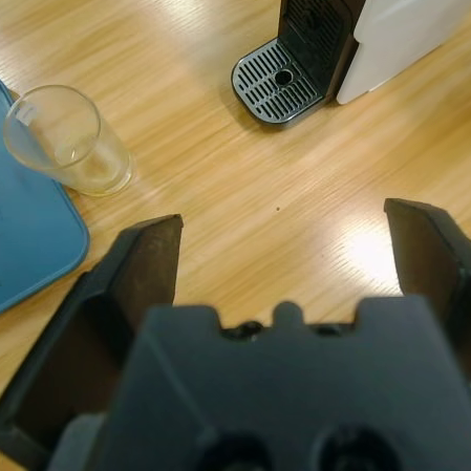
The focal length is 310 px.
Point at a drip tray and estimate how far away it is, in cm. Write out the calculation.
Location: (273, 85)
Edges: (248, 54), (296, 116)
Size in pixels = √((296 − 248)² + (116 − 54)²) = 78 px
Actual size ≈ 8.3 cm
Depth = focal length × actual size ÷ size in pixels = 310 × 8.3 ÷ 78 = 33.0 cm
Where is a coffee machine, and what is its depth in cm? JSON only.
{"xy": [354, 24], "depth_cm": 23.7}
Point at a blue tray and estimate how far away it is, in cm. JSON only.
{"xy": [12, 234], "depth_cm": 30.3}
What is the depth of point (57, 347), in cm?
6.3
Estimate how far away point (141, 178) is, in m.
0.325
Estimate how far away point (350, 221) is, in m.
0.338
